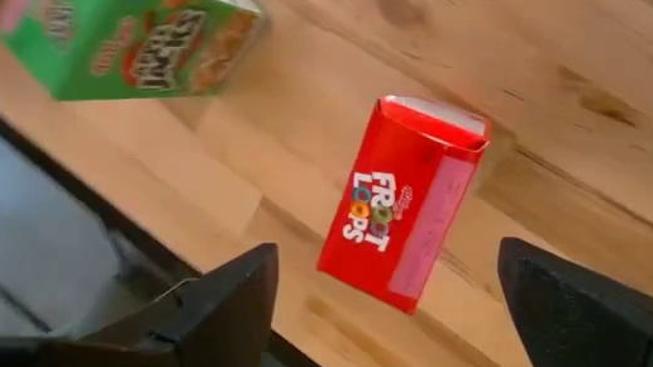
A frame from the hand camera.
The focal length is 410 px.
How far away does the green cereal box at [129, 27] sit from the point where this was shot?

Maybe 189 millimetres.

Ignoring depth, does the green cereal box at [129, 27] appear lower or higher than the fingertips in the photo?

The green cereal box at [129, 27] is higher in the photo.

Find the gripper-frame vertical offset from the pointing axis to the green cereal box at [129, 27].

Shift 58 millimetres up.

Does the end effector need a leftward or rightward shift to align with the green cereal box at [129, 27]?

Looks like left.

